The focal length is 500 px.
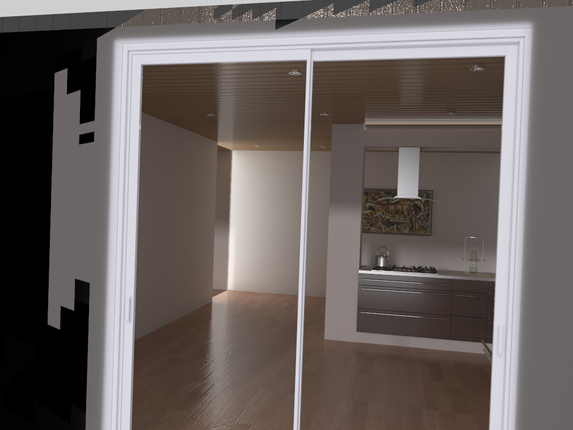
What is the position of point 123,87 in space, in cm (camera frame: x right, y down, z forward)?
(-99, -78, 302)

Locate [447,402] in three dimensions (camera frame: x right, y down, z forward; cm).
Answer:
(140, 163, 431)

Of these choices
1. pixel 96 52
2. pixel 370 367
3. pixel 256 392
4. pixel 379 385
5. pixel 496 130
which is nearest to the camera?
pixel 96 52

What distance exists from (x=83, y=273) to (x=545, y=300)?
2.64 m

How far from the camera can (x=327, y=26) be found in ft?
9.01

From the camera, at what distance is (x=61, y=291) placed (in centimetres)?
312

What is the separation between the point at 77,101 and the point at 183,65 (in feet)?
3.27

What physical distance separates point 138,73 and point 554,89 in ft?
7.63

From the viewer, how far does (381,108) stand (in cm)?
517

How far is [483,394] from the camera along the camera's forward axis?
453 centimetres

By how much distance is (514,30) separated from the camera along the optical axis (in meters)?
2.55

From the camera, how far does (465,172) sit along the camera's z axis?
866cm

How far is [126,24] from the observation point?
301cm

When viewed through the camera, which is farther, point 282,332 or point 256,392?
point 282,332

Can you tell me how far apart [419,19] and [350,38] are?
37cm

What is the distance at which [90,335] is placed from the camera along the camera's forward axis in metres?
3.08

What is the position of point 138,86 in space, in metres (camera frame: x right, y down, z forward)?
(-0.90, -0.78, 3.03)

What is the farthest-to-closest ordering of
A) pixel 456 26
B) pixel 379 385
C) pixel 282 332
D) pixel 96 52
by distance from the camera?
pixel 282 332, pixel 379 385, pixel 96 52, pixel 456 26

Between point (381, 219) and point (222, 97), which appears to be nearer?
point (222, 97)

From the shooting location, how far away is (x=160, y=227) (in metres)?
6.42

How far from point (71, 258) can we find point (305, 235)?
4.85 ft

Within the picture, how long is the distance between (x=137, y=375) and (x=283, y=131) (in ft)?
12.3

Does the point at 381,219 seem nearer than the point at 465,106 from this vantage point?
No
